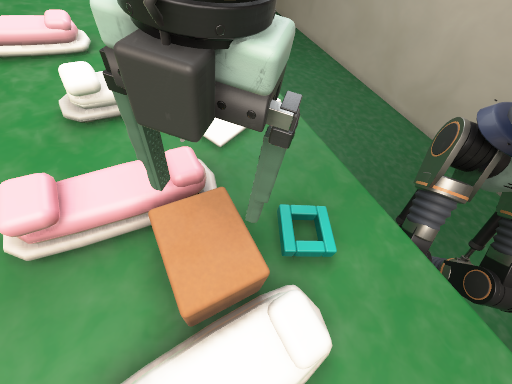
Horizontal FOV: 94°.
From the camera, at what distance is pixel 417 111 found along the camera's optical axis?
186.5 centimetres

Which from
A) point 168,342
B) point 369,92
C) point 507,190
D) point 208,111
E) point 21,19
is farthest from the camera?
point 369,92

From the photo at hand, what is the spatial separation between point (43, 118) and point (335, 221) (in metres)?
0.562

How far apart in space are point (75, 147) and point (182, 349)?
379mm

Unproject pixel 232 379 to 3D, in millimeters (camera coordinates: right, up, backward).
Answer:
(-22, -173, -221)

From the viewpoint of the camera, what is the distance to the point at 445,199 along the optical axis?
65.0 cm

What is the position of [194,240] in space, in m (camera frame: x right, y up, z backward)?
(-0.069, -0.054, -0.267)

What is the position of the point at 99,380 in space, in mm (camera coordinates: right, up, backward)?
(-163, -196, -249)

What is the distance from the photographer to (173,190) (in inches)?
13.17

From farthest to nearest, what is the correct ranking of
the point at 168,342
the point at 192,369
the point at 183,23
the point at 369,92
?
the point at 369,92 → the point at 168,342 → the point at 192,369 → the point at 183,23

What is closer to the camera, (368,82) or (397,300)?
(397,300)

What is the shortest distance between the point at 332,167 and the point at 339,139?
131.1cm

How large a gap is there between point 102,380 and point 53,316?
3.68 inches

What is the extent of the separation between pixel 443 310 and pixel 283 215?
0.872ft

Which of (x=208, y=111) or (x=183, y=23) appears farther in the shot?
(x=208, y=111)

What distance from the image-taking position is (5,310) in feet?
0.889

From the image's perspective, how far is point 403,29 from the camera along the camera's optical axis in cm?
177.4

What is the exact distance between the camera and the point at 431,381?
29.2cm

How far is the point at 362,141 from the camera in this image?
66.94 inches

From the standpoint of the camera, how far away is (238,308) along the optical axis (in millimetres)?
295

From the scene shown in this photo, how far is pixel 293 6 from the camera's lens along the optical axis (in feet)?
8.693

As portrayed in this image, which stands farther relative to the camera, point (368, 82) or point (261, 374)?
point (368, 82)

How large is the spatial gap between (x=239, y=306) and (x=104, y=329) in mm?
157
